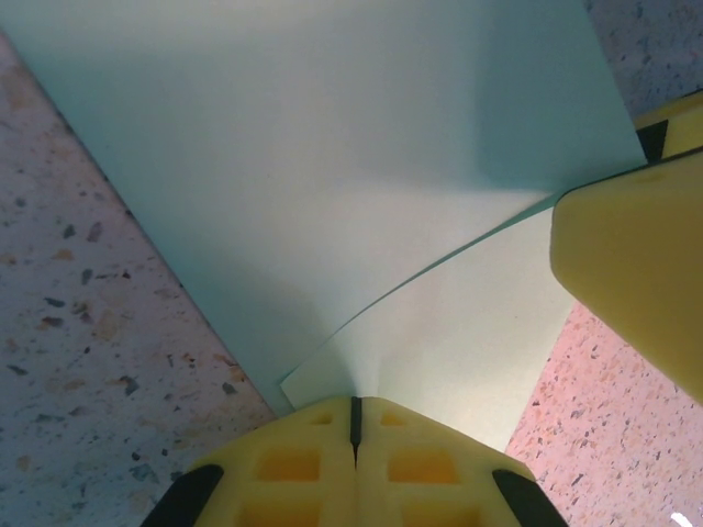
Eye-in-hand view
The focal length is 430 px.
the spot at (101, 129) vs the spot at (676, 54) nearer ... The spot at (101, 129).
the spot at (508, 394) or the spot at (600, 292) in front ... The spot at (600, 292).
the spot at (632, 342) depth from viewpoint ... 6.5 centimeters.
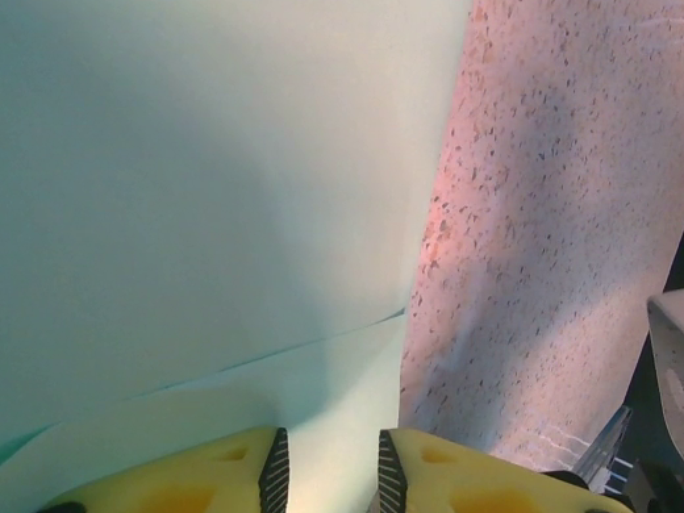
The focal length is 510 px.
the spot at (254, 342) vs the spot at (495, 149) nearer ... The spot at (254, 342).
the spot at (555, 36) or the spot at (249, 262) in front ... The spot at (249, 262).
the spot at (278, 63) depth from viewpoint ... 7.1 centimeters.
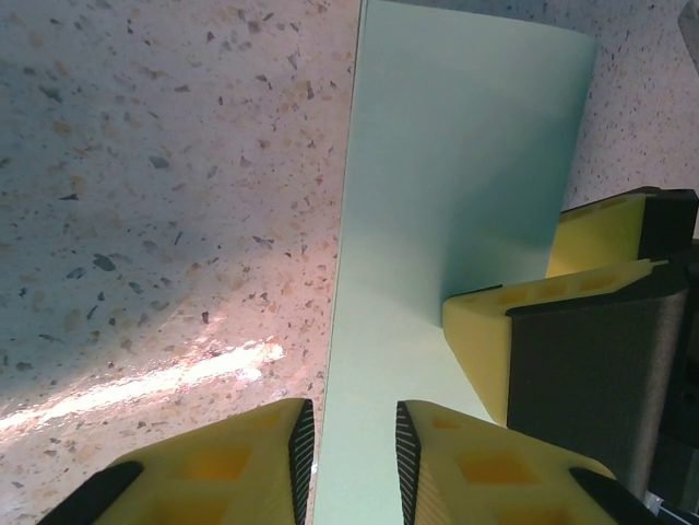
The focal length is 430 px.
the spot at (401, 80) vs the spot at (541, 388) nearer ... The spot at (541, 388).
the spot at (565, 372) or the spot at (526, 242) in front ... The spot at (565, 372).
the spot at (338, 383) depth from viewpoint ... 15.3 centimeters.
